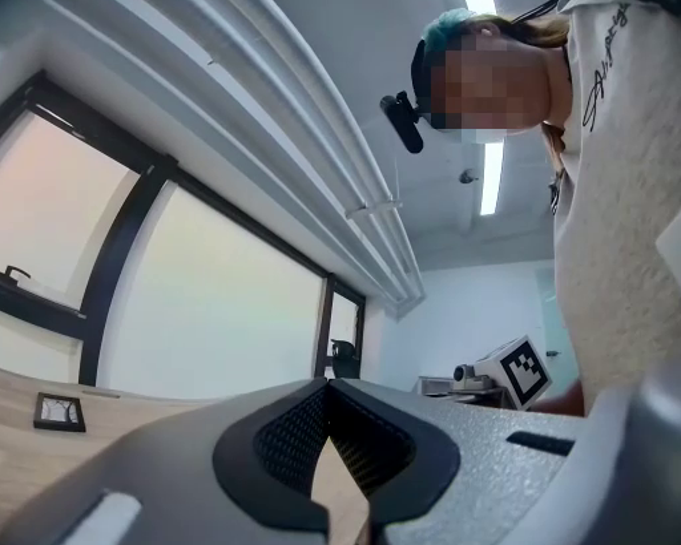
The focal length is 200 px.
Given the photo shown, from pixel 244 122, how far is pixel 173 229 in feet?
2.230

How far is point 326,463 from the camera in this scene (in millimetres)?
357

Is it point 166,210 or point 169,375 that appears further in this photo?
point 166,210

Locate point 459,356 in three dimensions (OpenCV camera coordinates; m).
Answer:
(1.841, 1.282, 2.710)

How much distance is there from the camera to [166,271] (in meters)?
0.818

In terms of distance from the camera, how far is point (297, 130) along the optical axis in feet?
2.883

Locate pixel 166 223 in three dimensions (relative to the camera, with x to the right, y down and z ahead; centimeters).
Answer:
(-90.3, -26.3, 83.1)

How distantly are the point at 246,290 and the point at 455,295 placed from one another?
3168mm

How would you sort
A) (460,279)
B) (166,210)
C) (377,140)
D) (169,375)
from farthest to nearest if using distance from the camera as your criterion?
(460,279), (377,140), (166,210), (169,375)

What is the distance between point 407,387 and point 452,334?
43.67 inches

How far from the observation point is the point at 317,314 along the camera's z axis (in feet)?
6.310

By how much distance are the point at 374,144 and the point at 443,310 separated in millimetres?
2686

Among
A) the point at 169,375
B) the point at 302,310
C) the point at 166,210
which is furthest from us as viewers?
the point at 302,310

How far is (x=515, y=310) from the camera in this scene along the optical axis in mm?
2551

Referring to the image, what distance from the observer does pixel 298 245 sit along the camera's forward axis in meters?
1.604

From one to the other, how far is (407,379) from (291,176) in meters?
3.217

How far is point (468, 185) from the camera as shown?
2564 mm

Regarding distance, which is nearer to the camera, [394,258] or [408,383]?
[394,258]

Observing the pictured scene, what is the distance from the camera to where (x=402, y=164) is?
242.6cm

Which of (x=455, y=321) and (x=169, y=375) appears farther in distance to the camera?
(x=455, y=321)

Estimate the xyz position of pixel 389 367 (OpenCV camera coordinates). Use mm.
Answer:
(739, 1422, 2799)

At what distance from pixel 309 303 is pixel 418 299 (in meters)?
2.281

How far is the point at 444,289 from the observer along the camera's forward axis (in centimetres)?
323.6
